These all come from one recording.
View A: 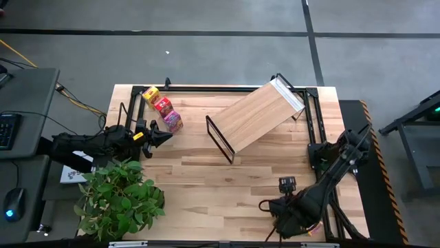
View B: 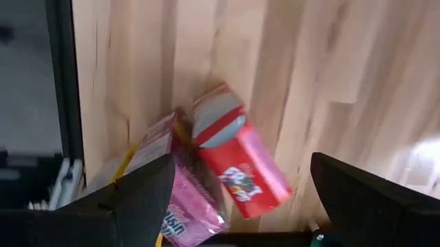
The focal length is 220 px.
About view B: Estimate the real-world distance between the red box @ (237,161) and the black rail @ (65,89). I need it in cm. 20.5
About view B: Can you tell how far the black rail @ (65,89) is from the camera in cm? 23.0
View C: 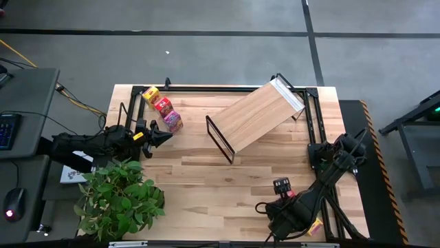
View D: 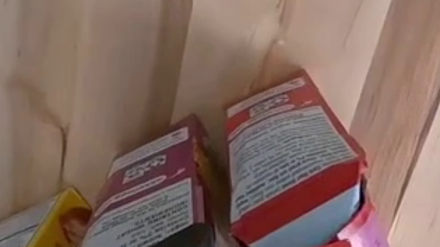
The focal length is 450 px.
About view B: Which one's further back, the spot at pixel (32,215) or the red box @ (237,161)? red box @ (237,161)
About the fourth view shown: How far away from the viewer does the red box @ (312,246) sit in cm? 10.7
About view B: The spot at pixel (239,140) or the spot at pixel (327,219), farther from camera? spot at pixel (327,219)
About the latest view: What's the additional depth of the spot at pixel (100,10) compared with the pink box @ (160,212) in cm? 7.2
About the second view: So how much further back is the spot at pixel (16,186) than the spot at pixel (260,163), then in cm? 11.6
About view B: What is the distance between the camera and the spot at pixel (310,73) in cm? 25.7
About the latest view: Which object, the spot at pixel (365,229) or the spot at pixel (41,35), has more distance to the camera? spot at pixel (41,35)
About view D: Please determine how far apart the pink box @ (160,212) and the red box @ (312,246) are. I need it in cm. 5.3
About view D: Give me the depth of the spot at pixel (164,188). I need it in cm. 15.8
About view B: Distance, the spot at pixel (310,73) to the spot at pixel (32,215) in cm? 26.6
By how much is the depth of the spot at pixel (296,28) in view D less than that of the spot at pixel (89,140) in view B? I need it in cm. 3.6
